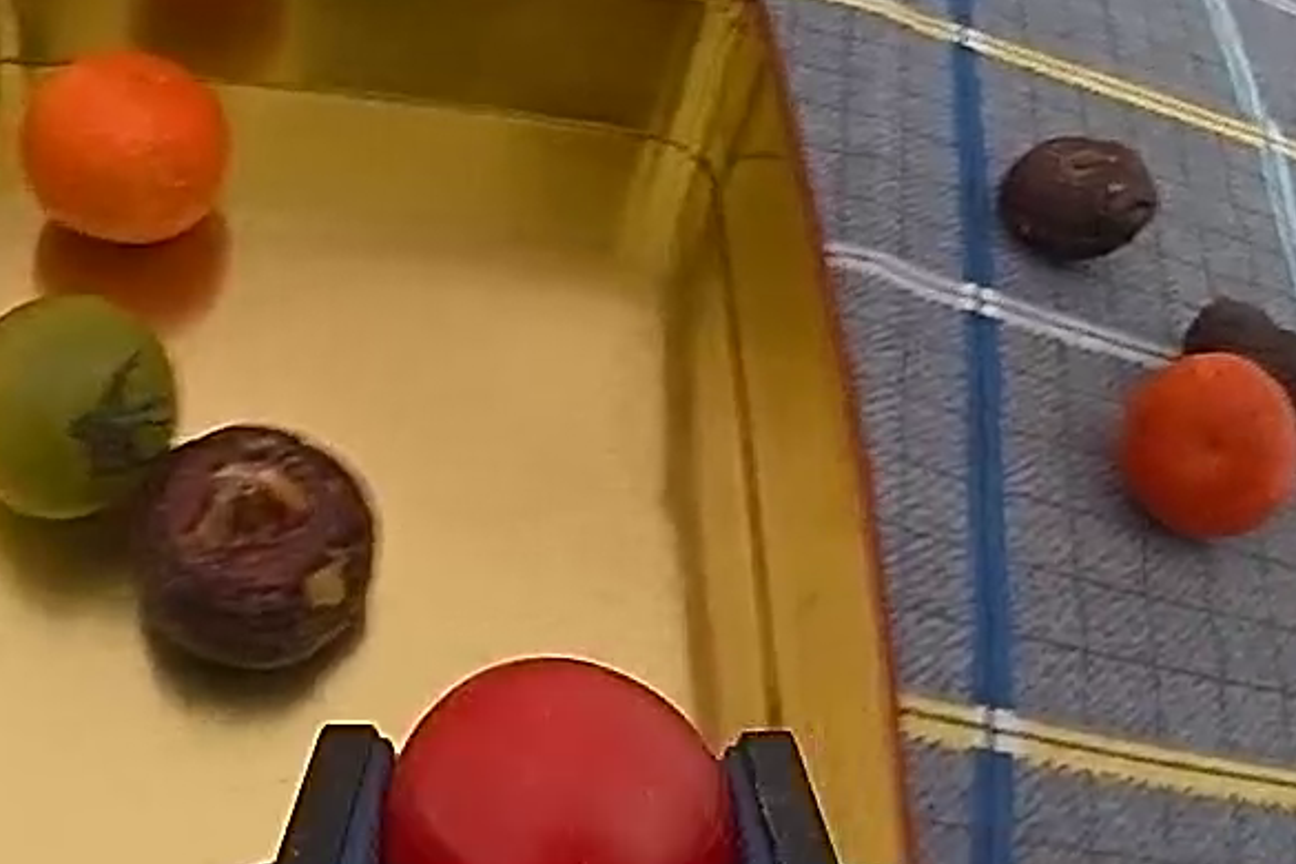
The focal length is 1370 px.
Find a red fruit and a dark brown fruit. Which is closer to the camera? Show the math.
Red fruit: pixel (561, 847), depth ~ 10.4 cm
Dark brown fruit: pixel (253, 526), depth ~ 19.8 cm
Compare the depths: 10.4 < 19.8
Answer: red fruit
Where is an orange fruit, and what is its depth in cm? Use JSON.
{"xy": [1212, 446], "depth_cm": 24.8}
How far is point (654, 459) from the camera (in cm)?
25.2
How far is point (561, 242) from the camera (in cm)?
28.2
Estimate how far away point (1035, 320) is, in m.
0.299
